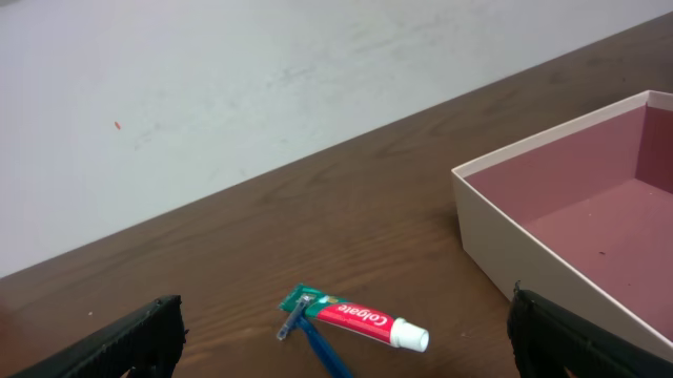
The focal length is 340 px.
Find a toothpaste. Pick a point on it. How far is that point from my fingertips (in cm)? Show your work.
Where the fingertips would meet: at (335, 310), depth: about 9.5 cm
Toothpaste: at (330, 309), depth: about 29.4 cm
Ahead = object depth - fingertip depth = 29.4 - 9.5 = 19.9 cm
Right of the fingertips: about -0.6 cm
Down from the fingertips: about 6.9 cm
Straight-line distance = sqrt(ahead^2 + right^2 + down^2) = sqrt(19.9^2 + (-0.6)^2 + 6.9^2) = 21.1 cm
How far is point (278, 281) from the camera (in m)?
0.371
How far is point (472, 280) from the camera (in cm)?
29.6
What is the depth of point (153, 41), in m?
0.501
